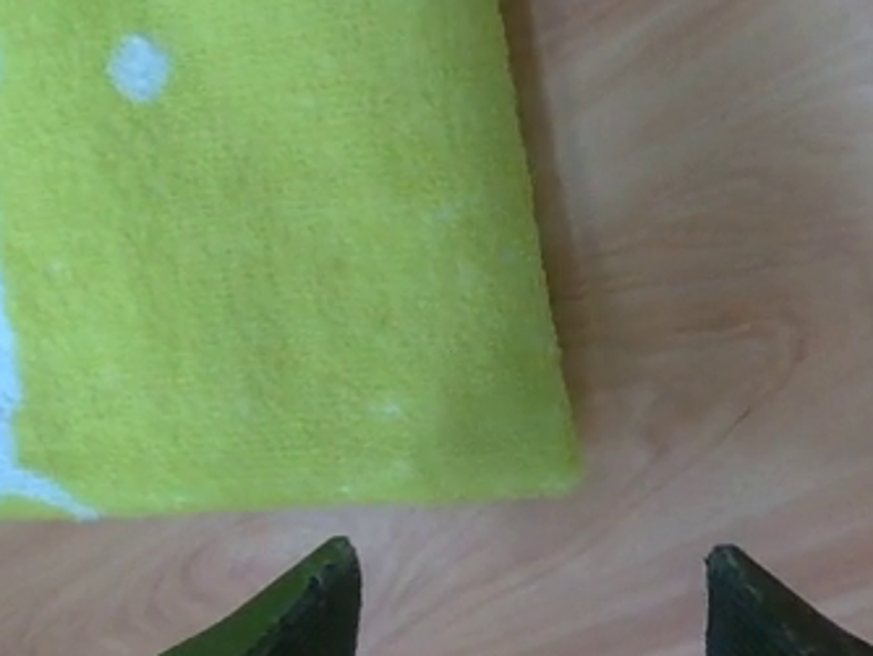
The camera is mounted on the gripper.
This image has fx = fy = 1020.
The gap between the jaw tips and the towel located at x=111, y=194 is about 9.0 cm.
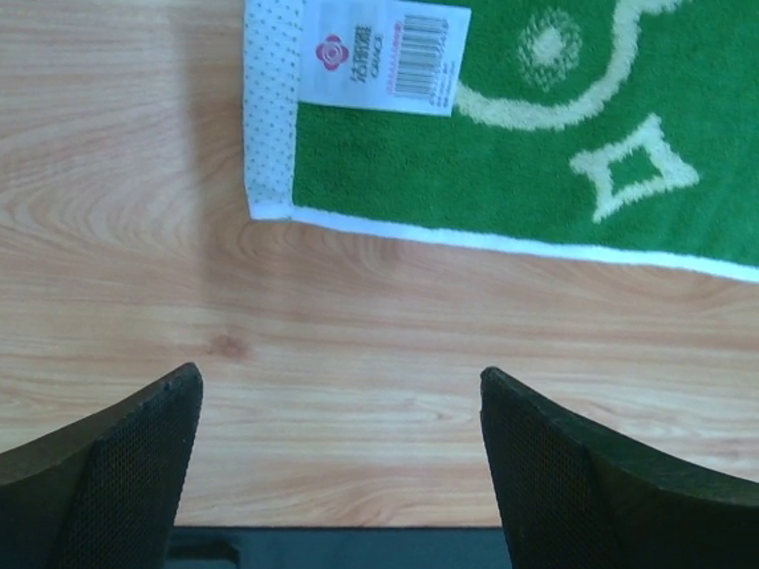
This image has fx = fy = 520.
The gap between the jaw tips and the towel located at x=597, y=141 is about 11.8 cm.
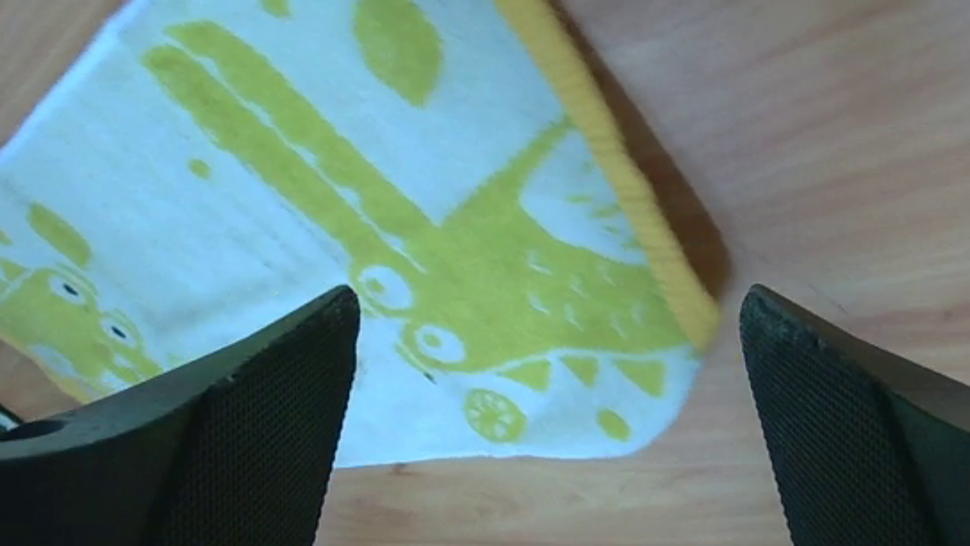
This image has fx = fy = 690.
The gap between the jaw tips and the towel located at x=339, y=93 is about 11.9 cm.
